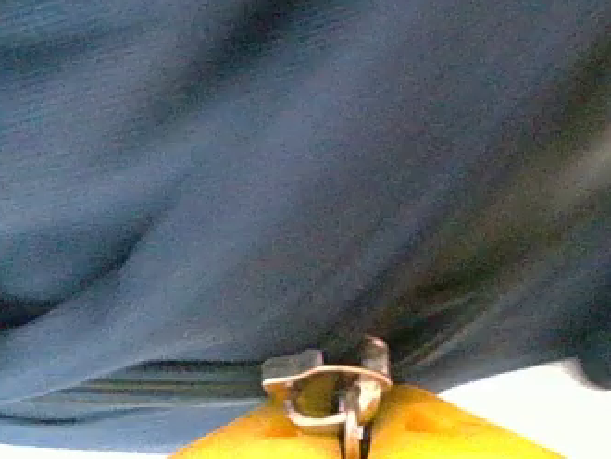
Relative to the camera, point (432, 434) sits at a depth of 7.9 centimeters.
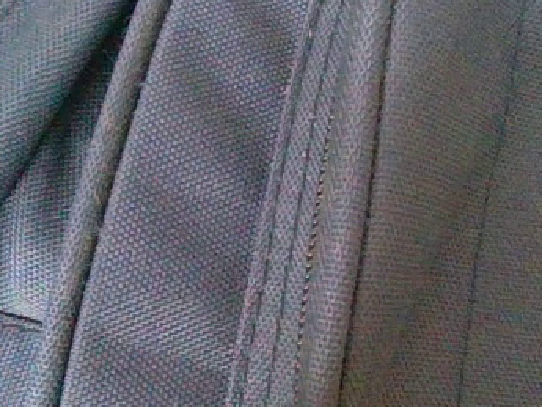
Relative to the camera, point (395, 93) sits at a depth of 9.3 centimeters.
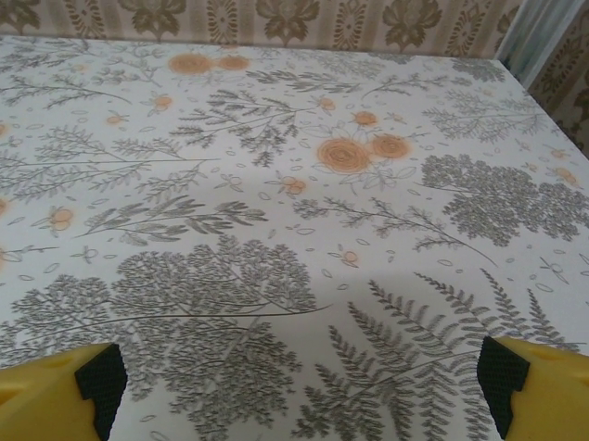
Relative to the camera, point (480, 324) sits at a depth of 19.5 centimeters.
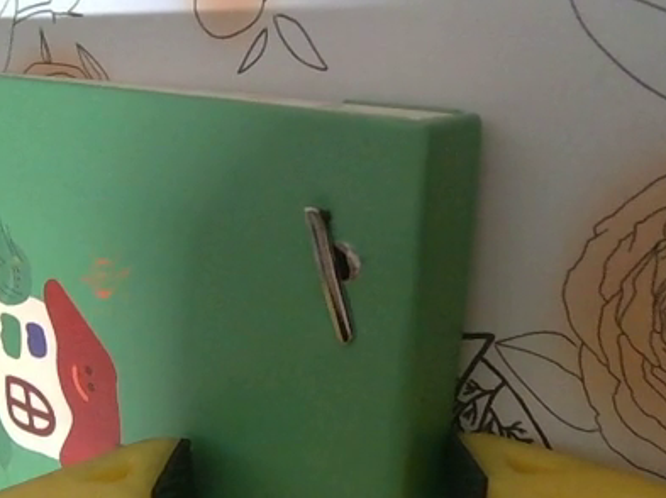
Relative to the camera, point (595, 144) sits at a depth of 7.6 centimeters.
